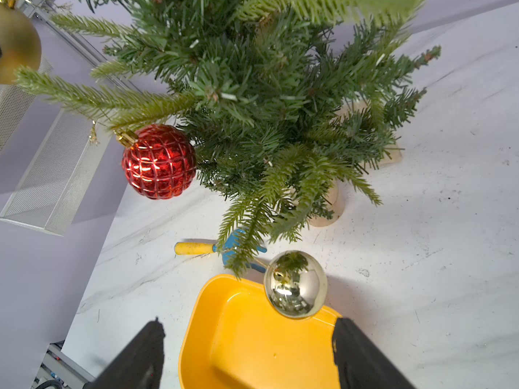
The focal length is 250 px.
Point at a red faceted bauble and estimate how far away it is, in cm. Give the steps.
Position in the image: (159, 163)
Edges: (140, 193), (180, 131)
Size in pixels = √((180 − 140)² + (193 − 131)²) = 74 px
Real size ≈ 5.5 cm
Depth = focal length × real size / size in pixels = 250 × 5.5 / 74 = 18.6 cm
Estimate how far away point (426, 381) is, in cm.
27.8
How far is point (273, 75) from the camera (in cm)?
14.7
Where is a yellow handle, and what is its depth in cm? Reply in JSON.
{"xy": [183, 247], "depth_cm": 53.0}
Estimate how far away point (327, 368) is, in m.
0.329
